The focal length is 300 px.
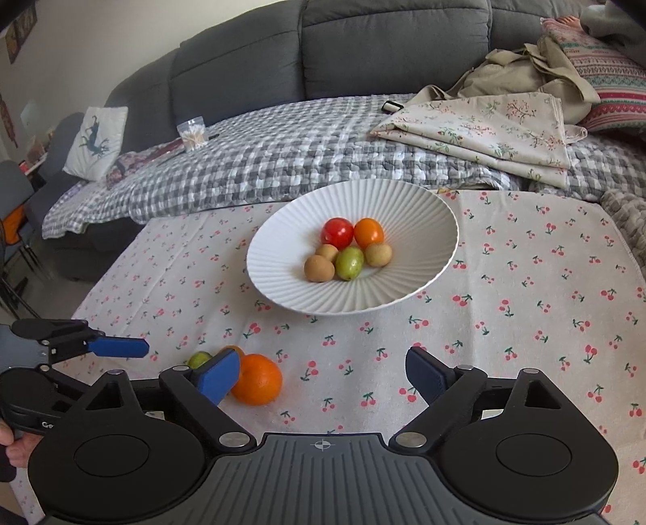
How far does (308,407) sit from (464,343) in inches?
5.20

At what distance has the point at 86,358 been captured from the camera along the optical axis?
31.0cm

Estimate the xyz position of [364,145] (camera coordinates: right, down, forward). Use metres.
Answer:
(0.061, -0.201, 0.422)

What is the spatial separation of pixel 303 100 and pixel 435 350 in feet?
2.920

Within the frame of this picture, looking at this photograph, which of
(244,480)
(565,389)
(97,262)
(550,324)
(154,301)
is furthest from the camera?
(97,262)

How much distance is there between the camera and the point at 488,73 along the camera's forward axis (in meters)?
0.475

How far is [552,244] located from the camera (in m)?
0.252

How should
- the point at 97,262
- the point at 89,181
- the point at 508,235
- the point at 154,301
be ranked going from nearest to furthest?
the point at 508,235
the point at 154,301
the point at 97,262
the point at 89,181

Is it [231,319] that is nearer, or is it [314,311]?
[314,311]

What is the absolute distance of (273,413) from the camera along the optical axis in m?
0.215

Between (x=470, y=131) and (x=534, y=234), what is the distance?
20.3 cm

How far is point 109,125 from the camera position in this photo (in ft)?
3.184

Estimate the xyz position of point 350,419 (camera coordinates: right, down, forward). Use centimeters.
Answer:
(1.9, 10.0, 19.8)

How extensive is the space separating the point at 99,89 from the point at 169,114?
81.8 cm

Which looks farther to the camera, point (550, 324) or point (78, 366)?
point (78, 366)

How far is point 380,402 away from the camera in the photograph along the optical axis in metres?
0.202

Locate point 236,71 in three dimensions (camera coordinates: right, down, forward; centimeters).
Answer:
(-29.9, -70.9, 81.9)

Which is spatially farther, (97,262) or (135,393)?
(97,262)

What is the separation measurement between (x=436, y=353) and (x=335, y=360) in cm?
8.2

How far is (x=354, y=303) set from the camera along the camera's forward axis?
9.38 inches

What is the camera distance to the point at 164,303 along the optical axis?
350 millimetres

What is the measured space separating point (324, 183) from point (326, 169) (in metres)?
0.026

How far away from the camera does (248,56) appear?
30.96 inches
